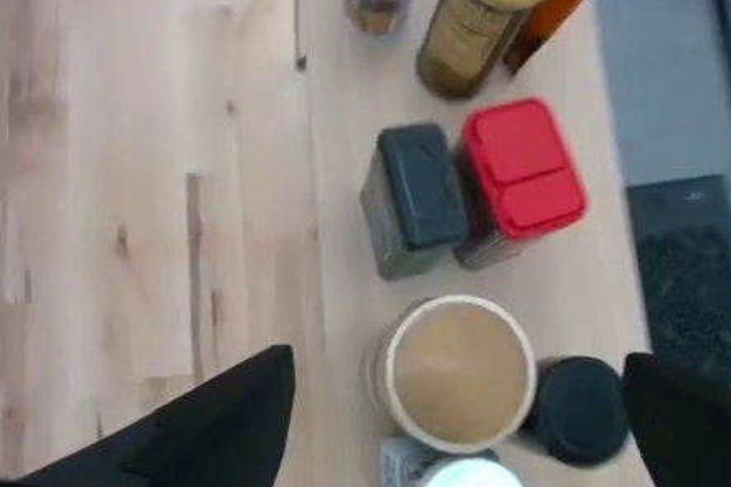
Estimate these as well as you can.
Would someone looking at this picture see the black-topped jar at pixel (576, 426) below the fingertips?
Yes
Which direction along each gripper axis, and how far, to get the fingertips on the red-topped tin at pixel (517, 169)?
Right by 3.9 centimetres, up by 1.7 centimetres and forward by 16.0 centimetres
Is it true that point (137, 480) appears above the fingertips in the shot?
No
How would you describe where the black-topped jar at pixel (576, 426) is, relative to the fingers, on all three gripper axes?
Right by 5.4 centimetres, down by 7.2 centimetres and forward by 8.2 centimetres
